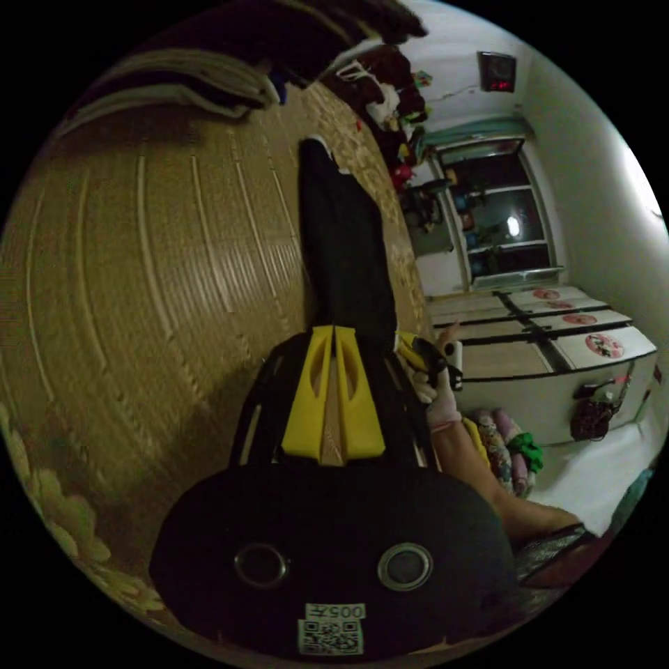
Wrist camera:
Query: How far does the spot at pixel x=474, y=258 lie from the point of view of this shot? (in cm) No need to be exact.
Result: Maybe 266 centimeters.
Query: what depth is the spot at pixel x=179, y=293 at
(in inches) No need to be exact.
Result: It's about 5 inches away.
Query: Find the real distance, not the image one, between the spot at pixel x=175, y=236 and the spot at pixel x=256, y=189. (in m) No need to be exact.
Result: ~0.12 meters
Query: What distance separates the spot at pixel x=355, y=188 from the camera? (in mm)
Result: About 385 millimeters.
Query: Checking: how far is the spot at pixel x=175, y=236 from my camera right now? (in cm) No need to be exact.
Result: 11 centimeters from the camera.
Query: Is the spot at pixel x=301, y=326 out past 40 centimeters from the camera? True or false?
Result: False
